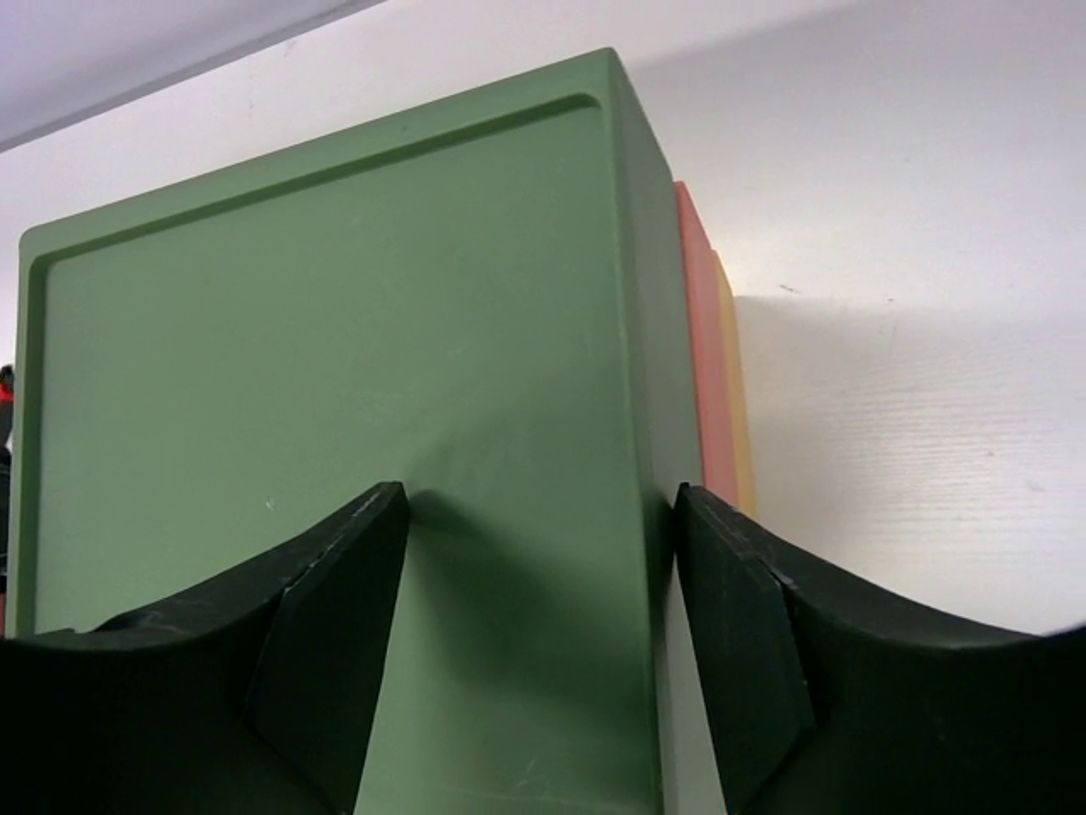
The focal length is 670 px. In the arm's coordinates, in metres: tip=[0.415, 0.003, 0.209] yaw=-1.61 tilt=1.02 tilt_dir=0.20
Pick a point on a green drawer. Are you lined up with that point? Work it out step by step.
Green drawer: at (428, 297)
Going straight down, the gripper lands at: (537, 498)
Offset right in the image ≈ -0.022 m
Offset up in the image ≈ 0.045 m
Image right, in the arm's axes = (cos(yaw), sin(yaw)) = (cos(-1.61), sin(-1.61)) = (-0.039, -0.999)
Image up, in the arm's axes = (-sin(yaw), cos(yaw)) = (0.999, -0.039)
Move = offset right * image right + offset up * image up = -0.022 * (-0.039, -0.999) + 0.045 * (0.999, -0.039) = (0.046, 0.020) m
New position = tip + move = (0.415, 0.003) + (0.046, 0.020) = (0.461, 0.023) m
Distance to move = sqrt(0.046^2 + 0.020^2) = 0.050 m
Lined up (within 0.02 m)? 0.050 >= 0.02, so no
